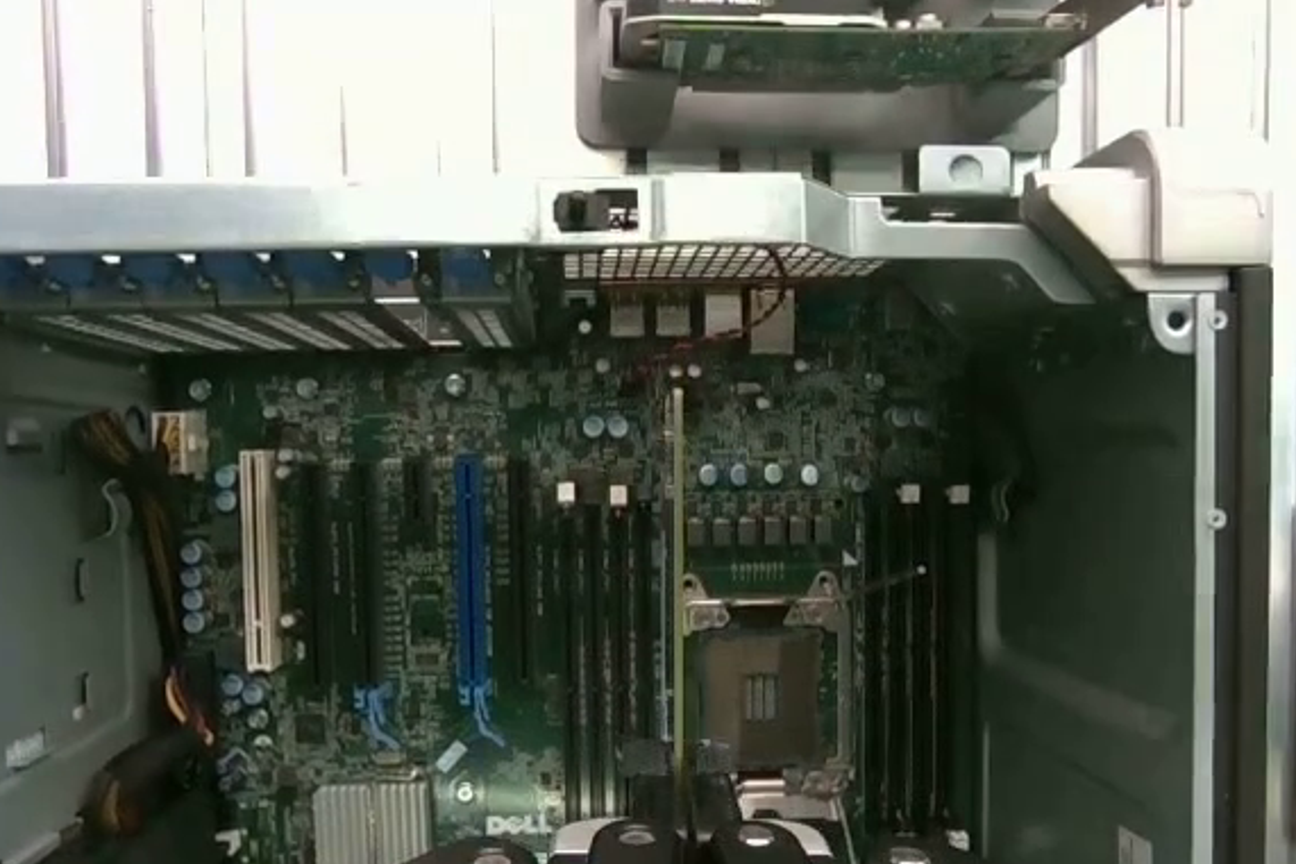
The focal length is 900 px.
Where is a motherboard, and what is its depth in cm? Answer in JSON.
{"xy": [484, 577], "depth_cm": 35.9}
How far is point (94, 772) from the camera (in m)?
0.301
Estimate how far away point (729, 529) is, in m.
0.359
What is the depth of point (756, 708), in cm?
36.7
